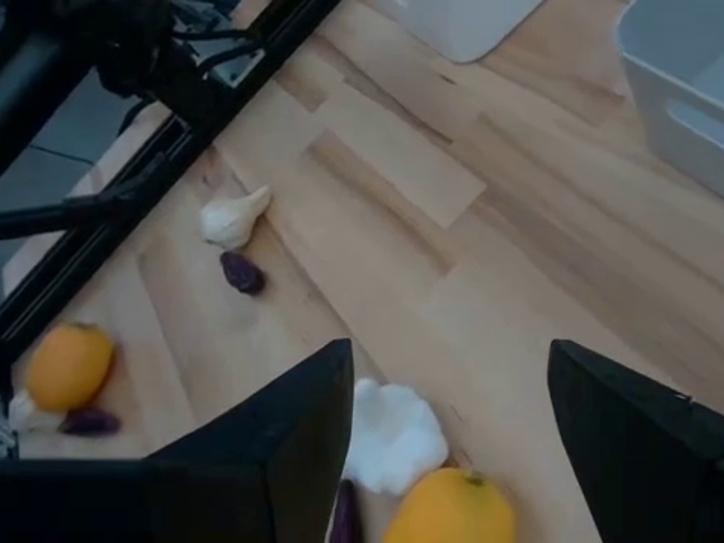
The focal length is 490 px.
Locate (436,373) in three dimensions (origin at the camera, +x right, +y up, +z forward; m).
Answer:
(0.045, -0.061, 0.290)

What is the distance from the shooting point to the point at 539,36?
349 millimetres

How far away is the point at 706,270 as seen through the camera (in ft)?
0.75

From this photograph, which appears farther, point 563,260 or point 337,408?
point 563,260

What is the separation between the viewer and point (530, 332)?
10.55 inches

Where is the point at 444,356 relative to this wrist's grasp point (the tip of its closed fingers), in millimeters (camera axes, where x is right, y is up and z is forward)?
(28, -32, 184)

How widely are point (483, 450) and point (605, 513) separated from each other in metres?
0.19

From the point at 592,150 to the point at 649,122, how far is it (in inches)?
1.92

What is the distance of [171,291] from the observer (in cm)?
47.0

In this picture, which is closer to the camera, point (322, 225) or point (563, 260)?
point (563, 260)

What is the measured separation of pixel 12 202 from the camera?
0.81 meters

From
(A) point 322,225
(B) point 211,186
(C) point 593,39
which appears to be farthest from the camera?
(B) point 211,186

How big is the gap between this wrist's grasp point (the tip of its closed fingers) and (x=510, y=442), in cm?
16.9

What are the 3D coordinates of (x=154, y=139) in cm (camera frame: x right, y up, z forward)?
(-22.6, 14.5, 56.5)

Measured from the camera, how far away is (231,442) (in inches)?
2.50

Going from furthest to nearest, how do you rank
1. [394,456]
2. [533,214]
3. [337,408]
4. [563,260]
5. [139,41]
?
[139,41] > [533,214] > [563,260] > [394,456] > [337,408]

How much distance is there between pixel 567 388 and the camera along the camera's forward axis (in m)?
0.09

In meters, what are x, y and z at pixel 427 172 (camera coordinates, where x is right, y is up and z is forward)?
(0.049, 0.072, 0.357)

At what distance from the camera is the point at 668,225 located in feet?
0.81

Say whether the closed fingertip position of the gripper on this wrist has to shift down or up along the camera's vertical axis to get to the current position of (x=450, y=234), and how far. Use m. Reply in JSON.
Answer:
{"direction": "up", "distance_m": 0.044}

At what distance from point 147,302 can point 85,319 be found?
99 mm

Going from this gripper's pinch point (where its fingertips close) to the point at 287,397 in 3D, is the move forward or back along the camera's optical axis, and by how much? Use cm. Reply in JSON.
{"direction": "back", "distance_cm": 3.0}

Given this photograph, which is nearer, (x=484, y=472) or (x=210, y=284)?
(x=484, y=472)

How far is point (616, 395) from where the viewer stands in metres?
0.07

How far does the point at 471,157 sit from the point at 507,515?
0.746 feet

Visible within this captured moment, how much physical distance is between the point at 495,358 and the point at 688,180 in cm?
14.4

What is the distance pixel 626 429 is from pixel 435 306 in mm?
237
